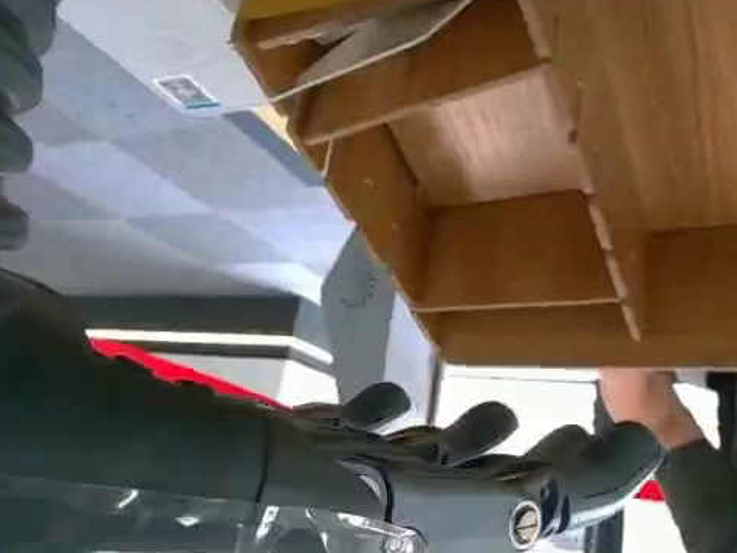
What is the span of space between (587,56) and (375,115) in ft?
0.245

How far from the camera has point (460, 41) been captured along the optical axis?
0.220m

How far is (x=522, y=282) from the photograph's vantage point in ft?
0.892

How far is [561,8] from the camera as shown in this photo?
0.651 ft

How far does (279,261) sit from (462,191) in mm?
2440

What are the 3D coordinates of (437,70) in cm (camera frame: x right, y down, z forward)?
(2.3, -6.8, 22.1)

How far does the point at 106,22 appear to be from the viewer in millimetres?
307

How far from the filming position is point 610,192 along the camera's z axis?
23.3 cm

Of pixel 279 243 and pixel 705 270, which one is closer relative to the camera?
pixel 705 270

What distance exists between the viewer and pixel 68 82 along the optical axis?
1.792 metres

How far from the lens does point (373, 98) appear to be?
0.236 m

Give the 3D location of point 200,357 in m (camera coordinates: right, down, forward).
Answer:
(-0.728, 0.358, 3.138)

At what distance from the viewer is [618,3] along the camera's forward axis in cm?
21.3

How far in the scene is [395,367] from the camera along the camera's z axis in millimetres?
1392

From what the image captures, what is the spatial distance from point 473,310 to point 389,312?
1.089m

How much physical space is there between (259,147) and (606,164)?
178.3cm

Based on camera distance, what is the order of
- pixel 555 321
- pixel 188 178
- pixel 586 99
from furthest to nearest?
pixel 188 178
pixel 555 321
pixel 586 99

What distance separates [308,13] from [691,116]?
14.0 cm

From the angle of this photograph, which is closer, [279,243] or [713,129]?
[713,129]

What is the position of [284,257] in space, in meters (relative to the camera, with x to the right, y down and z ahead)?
(-0.314, -0.072, 2.687)

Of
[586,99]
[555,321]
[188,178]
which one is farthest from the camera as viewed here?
[188,178]

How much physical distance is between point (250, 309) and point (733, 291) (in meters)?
2.988
